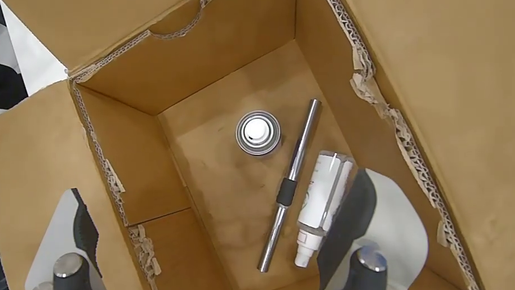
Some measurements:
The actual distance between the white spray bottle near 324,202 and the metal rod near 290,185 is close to 4.7 cm.
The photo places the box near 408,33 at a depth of 16.6 cm.
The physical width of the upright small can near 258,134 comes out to 4.4 cm.
